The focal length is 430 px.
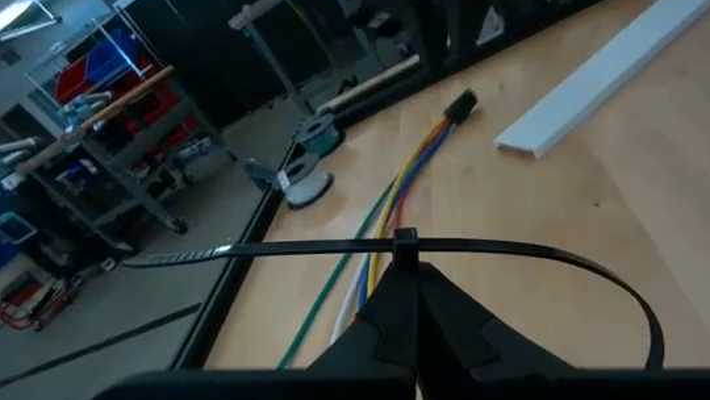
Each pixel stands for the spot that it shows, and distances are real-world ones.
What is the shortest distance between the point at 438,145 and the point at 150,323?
2.274m

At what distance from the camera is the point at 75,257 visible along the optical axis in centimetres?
332.5

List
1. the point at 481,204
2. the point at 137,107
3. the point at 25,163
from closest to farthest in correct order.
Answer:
the point at 481,204
the point at 25,163
the point at 137,107

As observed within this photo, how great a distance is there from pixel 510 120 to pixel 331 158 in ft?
0.824

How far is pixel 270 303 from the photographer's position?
380mm

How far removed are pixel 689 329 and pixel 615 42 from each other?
30.6 centimetres

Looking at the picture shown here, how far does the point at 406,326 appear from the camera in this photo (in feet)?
0.229

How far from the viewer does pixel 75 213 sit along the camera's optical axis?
3194 mm

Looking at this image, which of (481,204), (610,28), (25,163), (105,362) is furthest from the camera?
(25,163)

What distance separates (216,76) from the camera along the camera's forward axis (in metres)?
4.241

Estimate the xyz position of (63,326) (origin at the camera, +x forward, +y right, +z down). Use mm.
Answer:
(2953, -1959, 858)

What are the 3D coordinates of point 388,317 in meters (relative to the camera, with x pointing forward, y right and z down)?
(0.073, 0.006, 0.020)

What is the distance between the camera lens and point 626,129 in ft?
0.973

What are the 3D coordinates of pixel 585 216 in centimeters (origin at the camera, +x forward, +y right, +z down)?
(25.7, 14.5, 1.0)

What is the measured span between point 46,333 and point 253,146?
6.563ft

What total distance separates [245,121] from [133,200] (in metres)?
1.686

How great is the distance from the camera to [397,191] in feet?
1.315

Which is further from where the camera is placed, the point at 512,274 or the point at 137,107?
the point at 137,107

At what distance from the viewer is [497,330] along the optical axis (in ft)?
0.221

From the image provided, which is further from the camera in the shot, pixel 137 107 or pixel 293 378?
pixel 137 107

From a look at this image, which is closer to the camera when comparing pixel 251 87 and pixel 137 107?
pixel 137 107

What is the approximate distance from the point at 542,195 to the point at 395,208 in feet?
0.441

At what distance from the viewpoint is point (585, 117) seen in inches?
13.11
